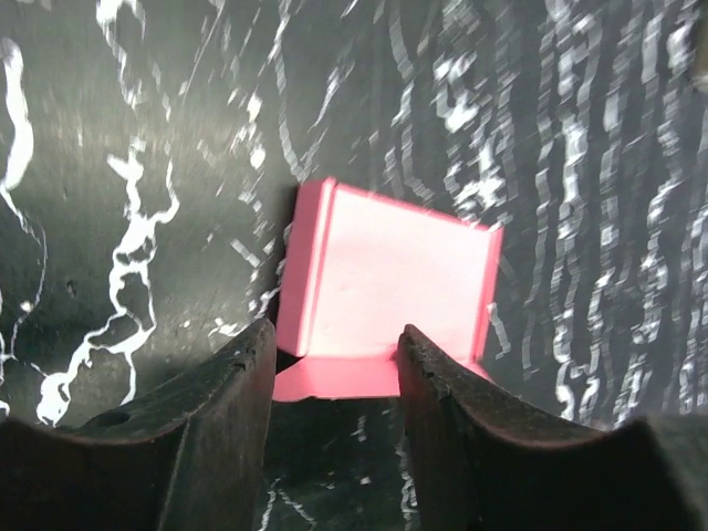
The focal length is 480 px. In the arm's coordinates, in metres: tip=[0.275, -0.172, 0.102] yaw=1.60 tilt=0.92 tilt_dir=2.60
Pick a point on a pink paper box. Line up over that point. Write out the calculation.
Pink paper box: at (391, 266)
Where the gripper would land: (225, 286)
Offset right in the image ~ 0.076 m
Offset up in the image ~ 0.006 m
Image right, in the arm's axes = (cos(yaw), sin(yaw)) = (cos(1.60), sin(1.60)) = (-0.029, 1.000)
Image up, in the arm's axes = (-sin(yaw), cos(yaw)) = (-1.000, -0.029)
Move = offset right * image right + offset up * image up = 0.076 * (-0.029, 1.000) + 0.006 * (-1.000, -0.029) = (-0.008, 0.076) m
Target = tip + move = (0.275, -0.172) + (-0.008, 0.076) = (0.267, -0.096) m
Length of the move = sqrt((-0.008)**2 + 0.076**2) = 0.076 m
Already lined up (within 0.02 m)? 0.076 >= 0.02, so no
